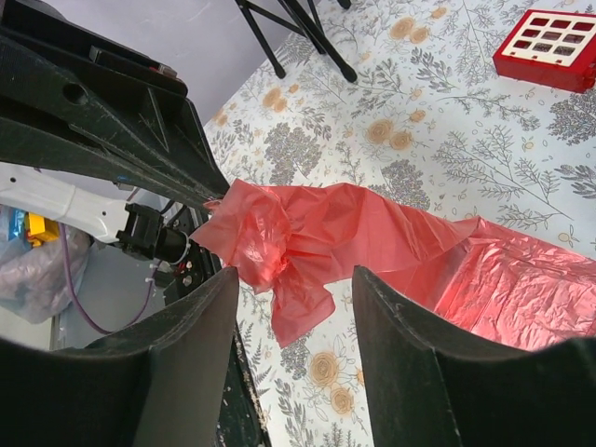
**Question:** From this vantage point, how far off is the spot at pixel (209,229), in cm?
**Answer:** About 14.5 cm.

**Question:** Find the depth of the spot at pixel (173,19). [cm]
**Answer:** About 70.1 cm.

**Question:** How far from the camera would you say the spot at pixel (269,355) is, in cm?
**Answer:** About 49.8 cm.

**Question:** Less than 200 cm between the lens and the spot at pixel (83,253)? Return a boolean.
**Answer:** True

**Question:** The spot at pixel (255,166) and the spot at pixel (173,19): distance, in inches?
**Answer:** About 13.3 in.

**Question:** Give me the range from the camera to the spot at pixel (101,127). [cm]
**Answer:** About 15.8 cm.

